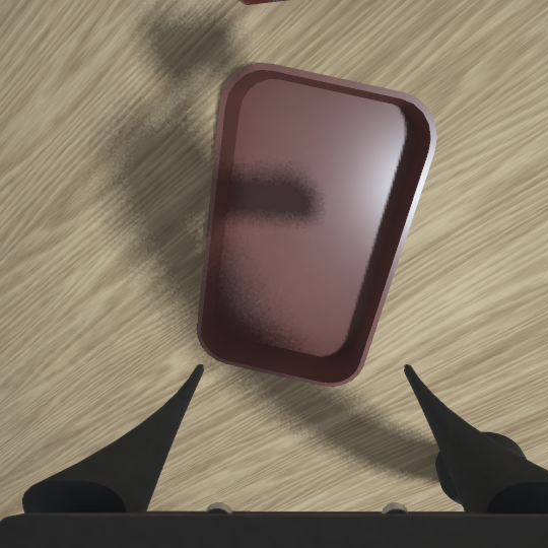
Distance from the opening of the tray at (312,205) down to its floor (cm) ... 3.7 cm
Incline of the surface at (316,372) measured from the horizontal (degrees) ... 90°
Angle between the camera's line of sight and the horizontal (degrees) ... 67°
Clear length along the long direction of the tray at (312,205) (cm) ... 22.6 cm
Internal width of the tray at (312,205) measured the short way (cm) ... 13.7 cm
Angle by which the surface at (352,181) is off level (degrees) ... 0°
